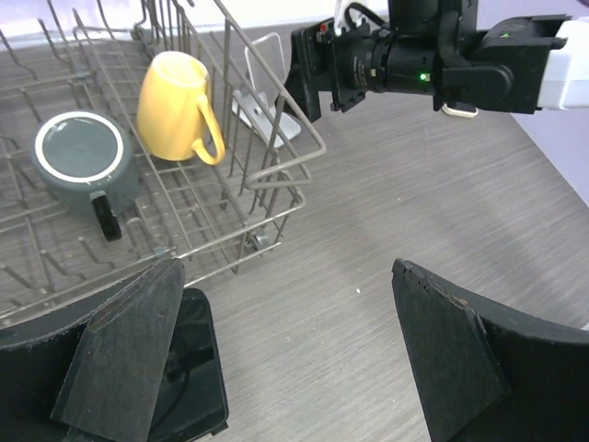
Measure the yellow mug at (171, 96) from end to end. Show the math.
Physical size ≈ 11.9 cm
Endpoints: (161, 52), (186, 158)
Size in pixels = √((186 − 161)² + (158 − 52)²) = 109 px
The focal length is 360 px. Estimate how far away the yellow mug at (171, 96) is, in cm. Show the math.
Distance = focal length × physical size / size in pixels = 360 × 11.9 / 109 = 39.3 cm
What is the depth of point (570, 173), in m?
0.69
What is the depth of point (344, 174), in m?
0.56
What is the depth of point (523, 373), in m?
0.07
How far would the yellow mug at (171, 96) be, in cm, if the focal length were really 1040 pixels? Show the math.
Distance = focal length × physical size / size in pixels = 1040 × 11.9 / 109 = 113.5 cm
